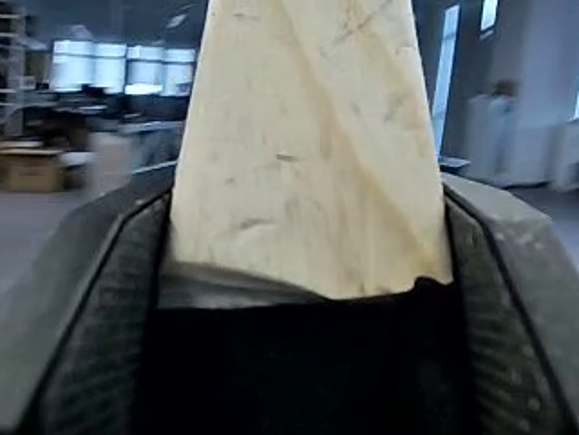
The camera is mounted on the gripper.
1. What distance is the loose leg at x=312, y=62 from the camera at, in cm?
8.5
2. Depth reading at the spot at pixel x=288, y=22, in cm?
8.6
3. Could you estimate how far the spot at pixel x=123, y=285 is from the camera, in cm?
6.9
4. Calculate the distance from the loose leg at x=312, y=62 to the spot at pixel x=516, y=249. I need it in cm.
4.2
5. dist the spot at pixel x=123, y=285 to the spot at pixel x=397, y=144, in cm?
4.3
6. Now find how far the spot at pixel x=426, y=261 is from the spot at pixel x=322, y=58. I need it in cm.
3.6
